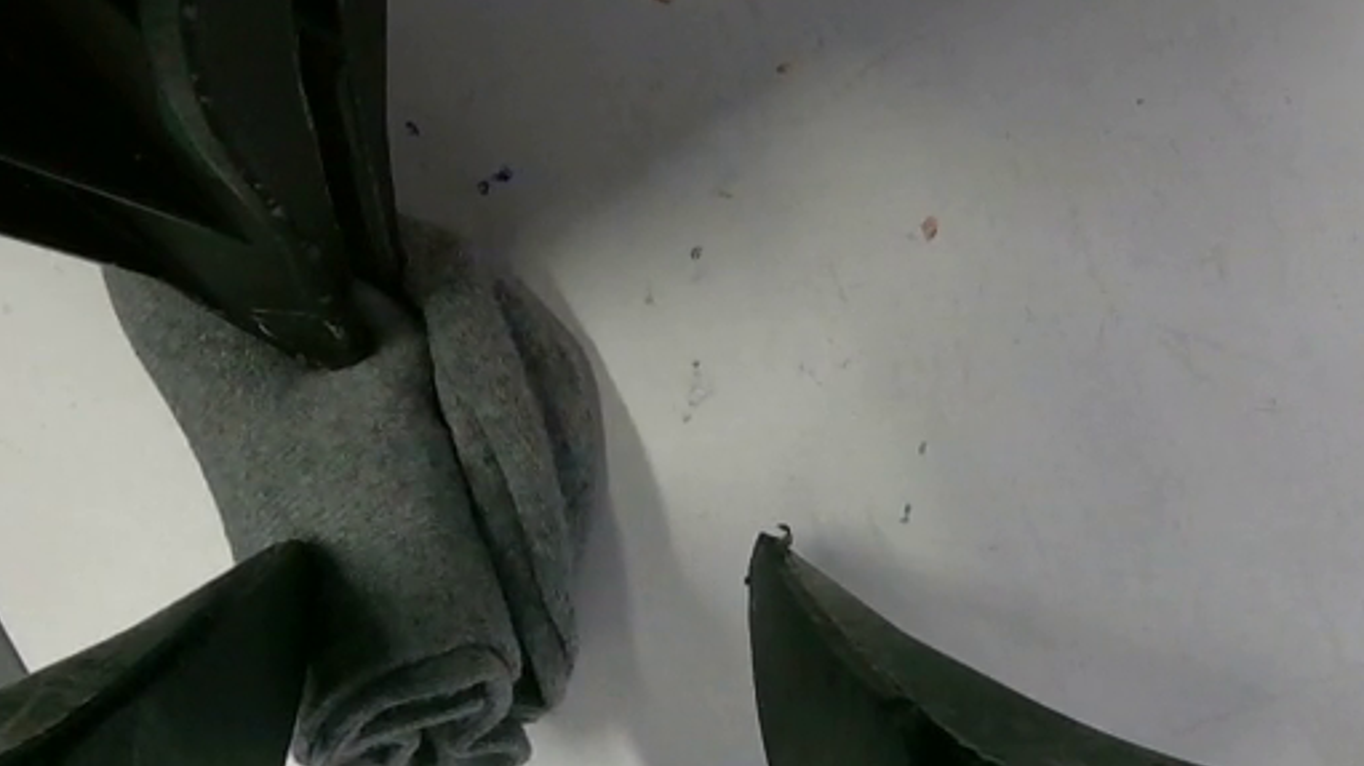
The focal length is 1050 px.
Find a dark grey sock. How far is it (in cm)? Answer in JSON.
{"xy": [439, 460], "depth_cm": 15.0}
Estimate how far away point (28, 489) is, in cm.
23.4
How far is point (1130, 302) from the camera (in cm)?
12.6
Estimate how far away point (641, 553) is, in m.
0.168
